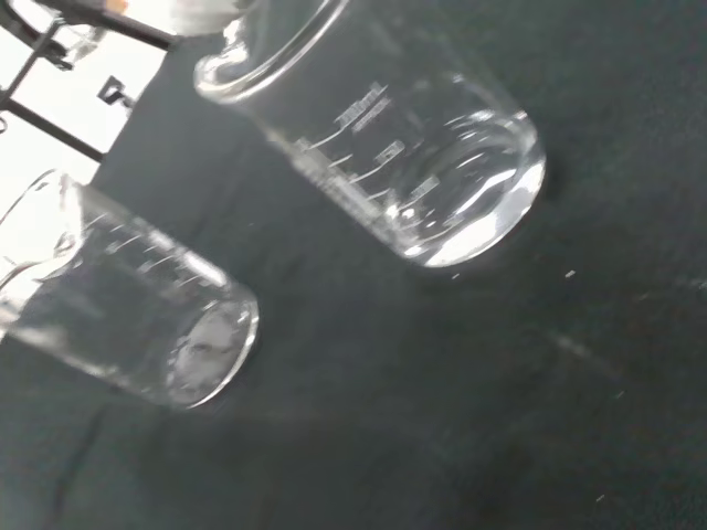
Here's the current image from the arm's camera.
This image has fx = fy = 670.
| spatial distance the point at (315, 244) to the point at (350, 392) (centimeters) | 8.6 |
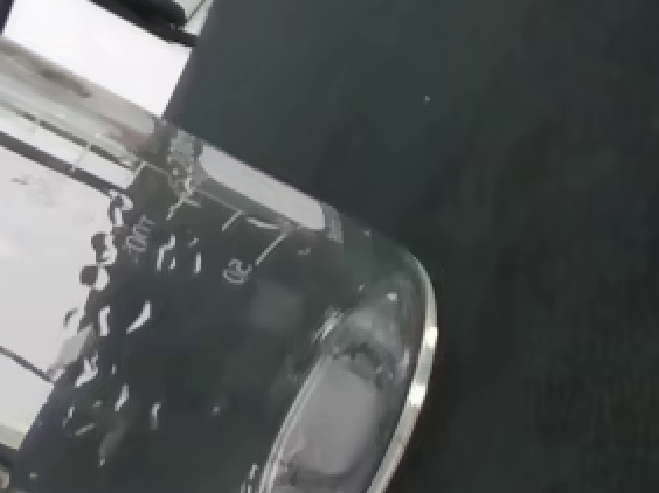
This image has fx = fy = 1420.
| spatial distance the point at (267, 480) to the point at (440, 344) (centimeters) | 3.2 |
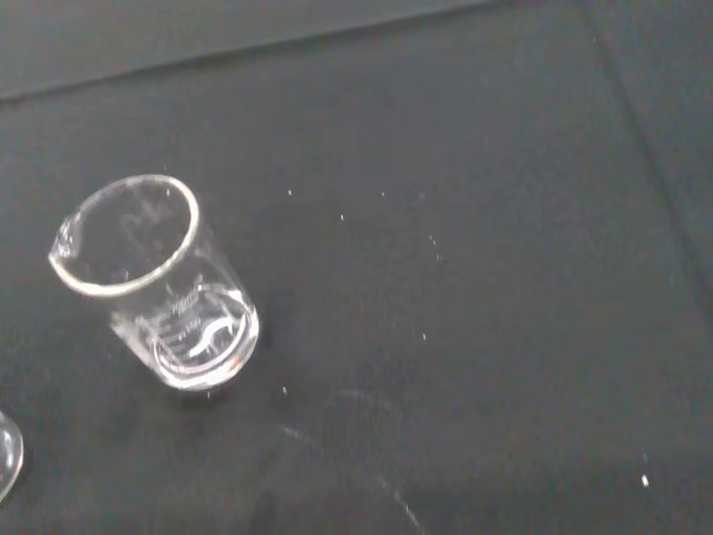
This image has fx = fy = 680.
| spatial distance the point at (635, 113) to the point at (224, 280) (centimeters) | 27.7 |
